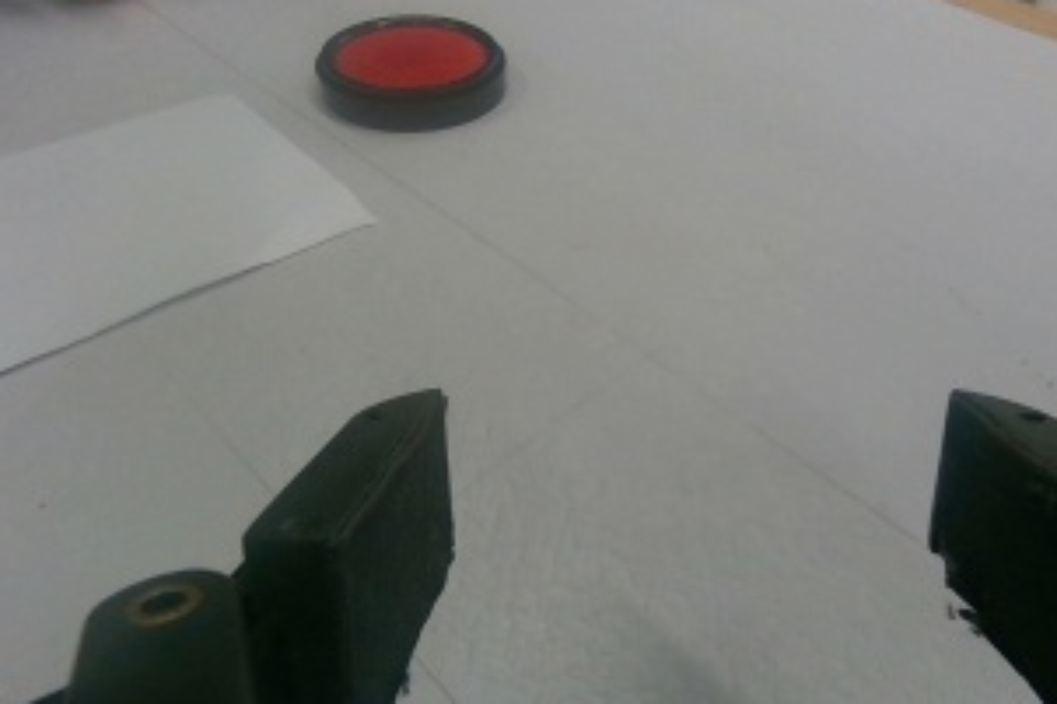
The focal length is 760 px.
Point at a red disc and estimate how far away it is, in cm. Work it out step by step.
Position in the image: (421, 57)
Endpoints: (337, 57), (488, 57)
Size in pixels = 488 - 337 = 151 px
True size ~ 5.5 cm
Depth = focal length * true size / size in pixels = 760 * 5.5 / 151 = 27.7 cm
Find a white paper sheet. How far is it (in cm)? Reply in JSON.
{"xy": [68, 232], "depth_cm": 22.0}
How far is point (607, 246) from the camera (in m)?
0.229
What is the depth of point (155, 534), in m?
0.156
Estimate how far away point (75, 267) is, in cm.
21.0
